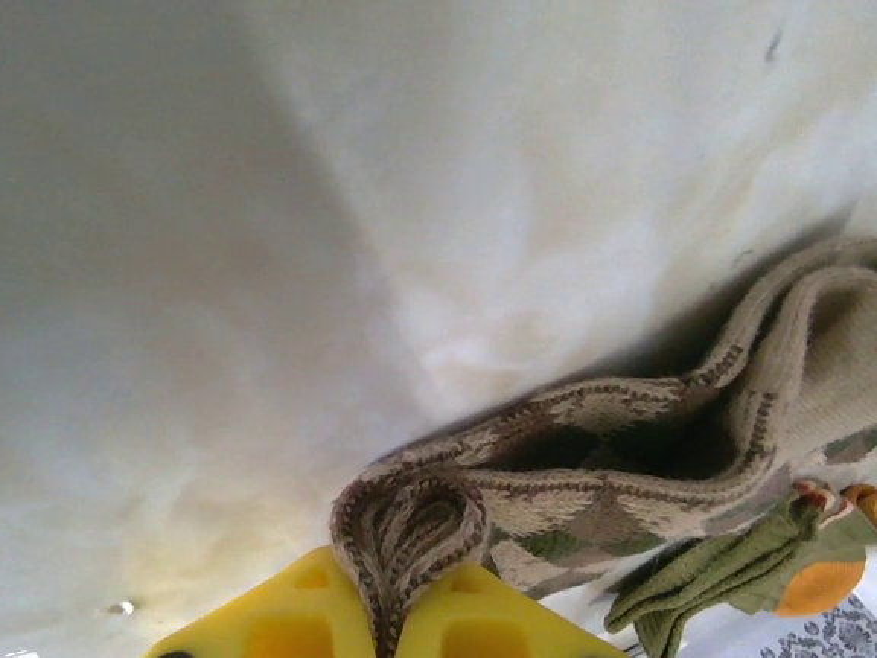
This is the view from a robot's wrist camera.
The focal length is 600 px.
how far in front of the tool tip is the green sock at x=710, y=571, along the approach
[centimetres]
9.2 cm
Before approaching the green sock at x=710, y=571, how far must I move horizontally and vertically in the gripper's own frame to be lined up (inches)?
4.6 in to the right, then 3.4 in down
